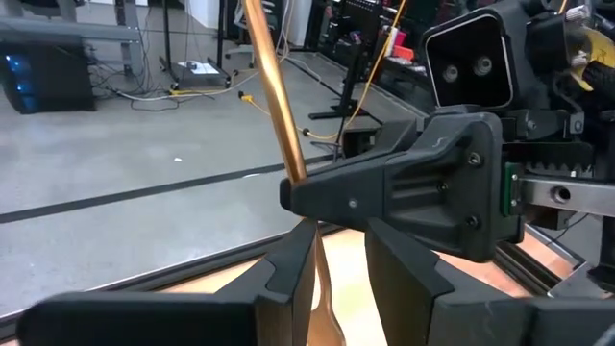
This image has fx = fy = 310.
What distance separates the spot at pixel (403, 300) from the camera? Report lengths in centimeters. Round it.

7 centimeters

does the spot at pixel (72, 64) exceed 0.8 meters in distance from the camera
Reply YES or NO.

YES

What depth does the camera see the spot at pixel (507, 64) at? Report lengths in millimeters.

141 millimeters

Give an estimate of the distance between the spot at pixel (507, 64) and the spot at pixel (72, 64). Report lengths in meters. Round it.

2.69 meters

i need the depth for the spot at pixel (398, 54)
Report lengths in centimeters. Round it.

249 centimeters

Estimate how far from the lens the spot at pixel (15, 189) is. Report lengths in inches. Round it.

62 inches

